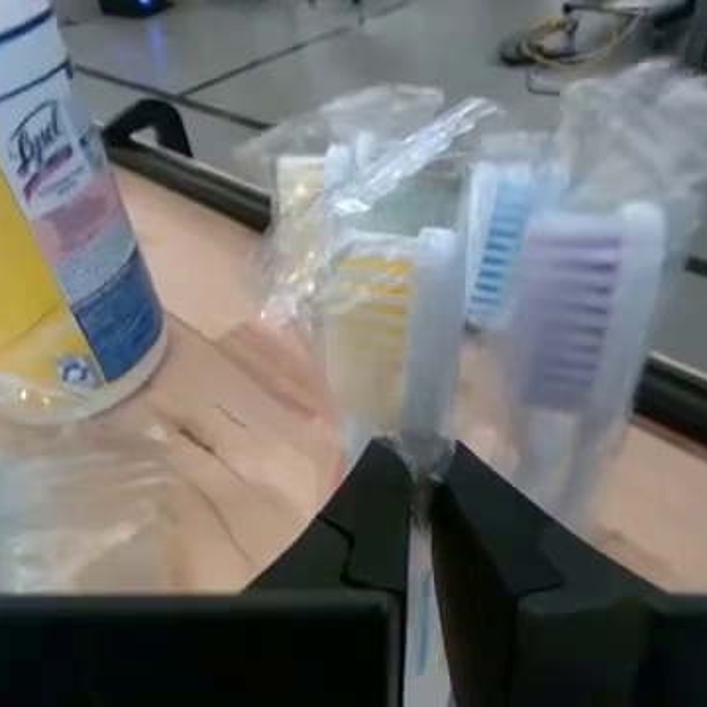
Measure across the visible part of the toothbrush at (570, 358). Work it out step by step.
True size: about 1.7 cm
Endpoints: (508, 347), (637, 371)
Size in the image = sqrt((637 - 508)^2 + (371 - 347)^2) = 131 px
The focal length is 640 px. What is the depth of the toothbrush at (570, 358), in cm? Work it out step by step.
Distance from the camera = focal length * true size / size in the image = 640 * 1.7 / 131 = 8.3 cm
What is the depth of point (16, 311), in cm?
28.4
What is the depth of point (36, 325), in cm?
29.2
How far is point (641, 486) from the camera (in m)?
0.272
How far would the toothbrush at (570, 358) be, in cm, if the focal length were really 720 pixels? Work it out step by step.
Distance from the camera = focal length * true size / size in the image = 720 * 1.7 / 131 = 9.3 cm
